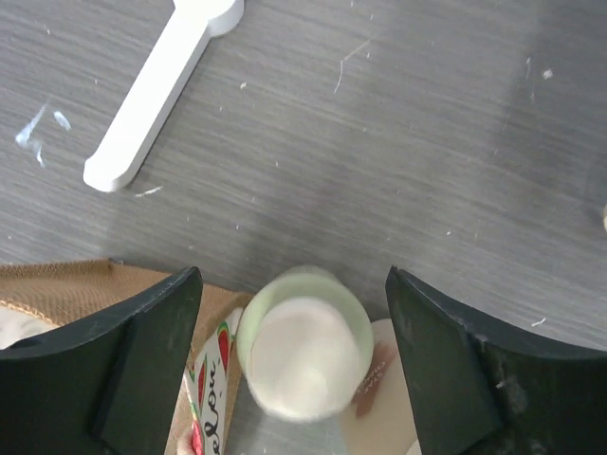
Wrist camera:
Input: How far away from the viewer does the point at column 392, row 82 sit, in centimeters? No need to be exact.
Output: 32
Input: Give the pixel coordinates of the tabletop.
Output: column 427, row 142
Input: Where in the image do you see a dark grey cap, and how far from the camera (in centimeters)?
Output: can't see any dark grey cap
